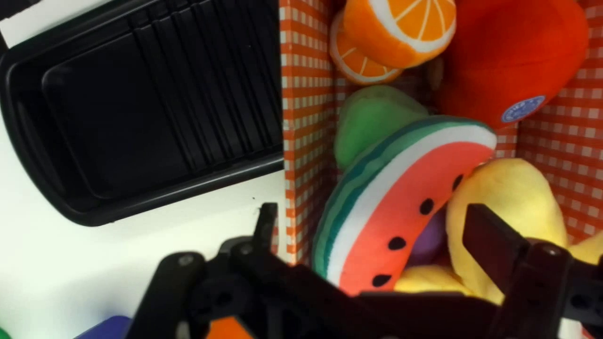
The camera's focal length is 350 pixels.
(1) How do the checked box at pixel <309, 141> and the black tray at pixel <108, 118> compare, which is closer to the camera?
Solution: the checked box
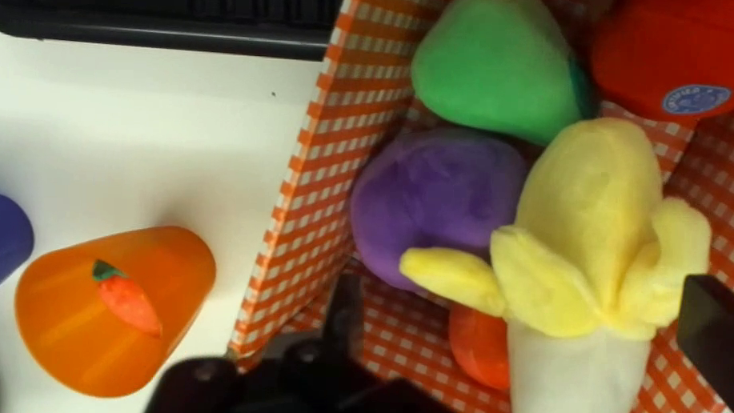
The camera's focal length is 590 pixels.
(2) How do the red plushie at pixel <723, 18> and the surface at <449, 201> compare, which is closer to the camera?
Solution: the red plushie at pixel <723, 18>
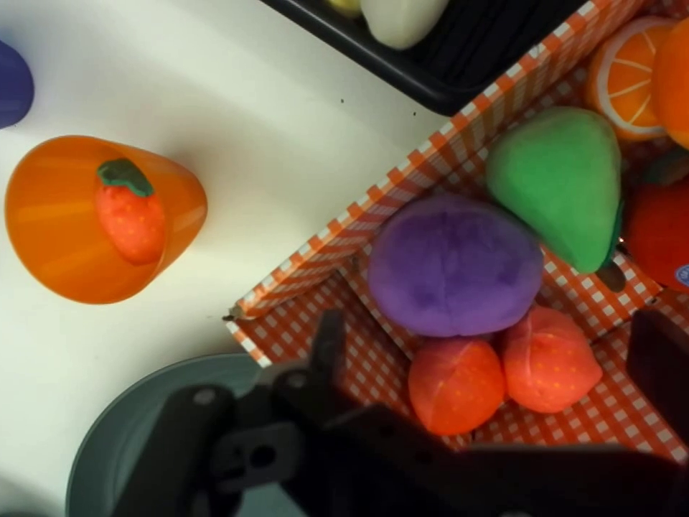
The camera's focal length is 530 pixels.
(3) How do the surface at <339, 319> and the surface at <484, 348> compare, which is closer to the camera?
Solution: the surface at <339, 319>
